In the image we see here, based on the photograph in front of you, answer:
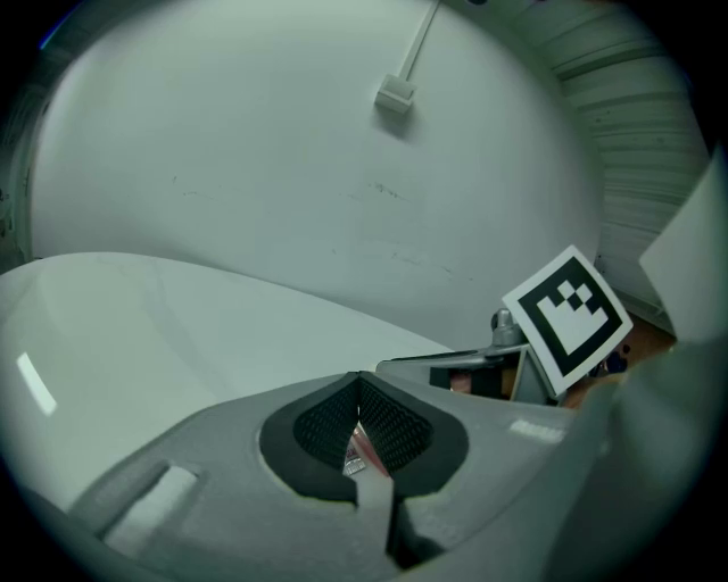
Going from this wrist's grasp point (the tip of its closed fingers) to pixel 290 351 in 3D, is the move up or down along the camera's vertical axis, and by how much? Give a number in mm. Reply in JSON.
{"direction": "down", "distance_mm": 39}

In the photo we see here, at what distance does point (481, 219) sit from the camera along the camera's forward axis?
0.470 m

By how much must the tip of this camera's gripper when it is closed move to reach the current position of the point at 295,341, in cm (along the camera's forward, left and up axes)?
(14.6, 11.5, -3.1)

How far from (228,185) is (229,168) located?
0.148ft

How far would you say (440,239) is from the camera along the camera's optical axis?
0.466 metres

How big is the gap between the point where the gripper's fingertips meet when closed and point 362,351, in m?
0.193

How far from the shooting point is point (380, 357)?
294 mm

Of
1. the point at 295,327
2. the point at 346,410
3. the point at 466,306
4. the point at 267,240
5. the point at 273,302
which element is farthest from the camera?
the point at 466,306

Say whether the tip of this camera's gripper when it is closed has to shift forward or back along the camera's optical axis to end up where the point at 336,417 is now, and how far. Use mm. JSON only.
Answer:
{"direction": "back", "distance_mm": 32}

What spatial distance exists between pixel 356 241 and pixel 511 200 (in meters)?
0.592

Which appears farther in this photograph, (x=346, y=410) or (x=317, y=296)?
(x=317, y=296)

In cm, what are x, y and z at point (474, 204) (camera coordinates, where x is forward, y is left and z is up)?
(45.0, -35.1, 26.6)

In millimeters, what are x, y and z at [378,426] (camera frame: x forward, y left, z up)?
(80, -9, -77)

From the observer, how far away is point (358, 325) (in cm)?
37.7

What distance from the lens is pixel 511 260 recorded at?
1.783ft

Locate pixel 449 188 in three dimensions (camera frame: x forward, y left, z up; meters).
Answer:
(0.422, -0.251, 0.291)

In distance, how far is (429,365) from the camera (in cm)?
11.6

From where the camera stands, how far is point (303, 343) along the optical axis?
257 mm

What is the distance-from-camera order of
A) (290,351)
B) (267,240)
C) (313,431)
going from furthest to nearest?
(267,240) > (290,351) > (313,431)

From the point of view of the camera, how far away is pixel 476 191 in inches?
17.21

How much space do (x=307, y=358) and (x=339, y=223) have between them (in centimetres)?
31.8

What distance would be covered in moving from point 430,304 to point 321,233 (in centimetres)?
38.7

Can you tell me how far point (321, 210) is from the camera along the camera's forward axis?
0.391m

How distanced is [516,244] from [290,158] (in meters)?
0.812

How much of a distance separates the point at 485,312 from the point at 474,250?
10.22 inches

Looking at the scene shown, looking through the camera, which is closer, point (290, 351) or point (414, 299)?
point (290, 351)

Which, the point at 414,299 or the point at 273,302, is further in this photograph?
the point at 414,299
